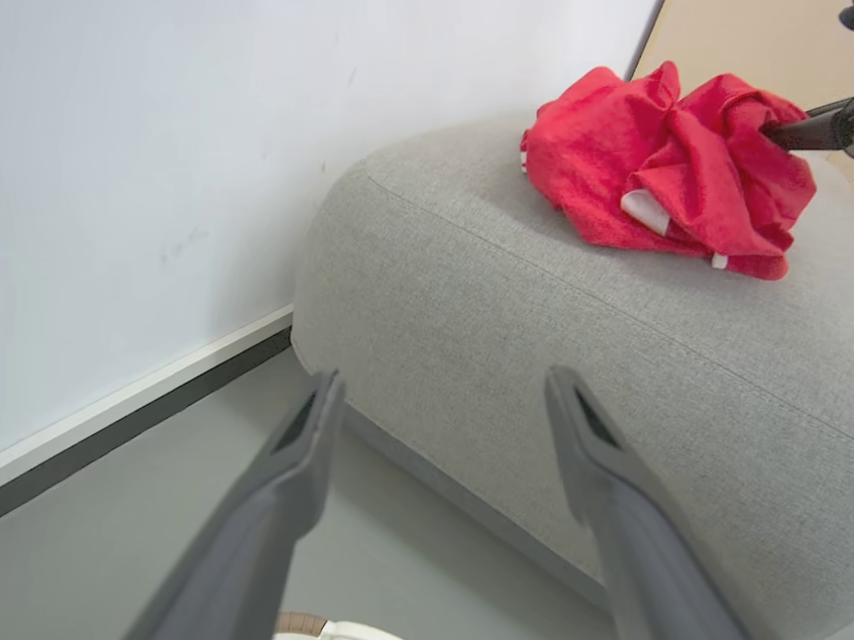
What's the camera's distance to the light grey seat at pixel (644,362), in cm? ~34.2 cm.
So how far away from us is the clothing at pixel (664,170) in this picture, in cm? ~35.7 cm.
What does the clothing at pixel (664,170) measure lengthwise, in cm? ~22.3 cm.
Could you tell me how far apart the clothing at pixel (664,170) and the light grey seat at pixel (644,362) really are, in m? ~0.144 m.
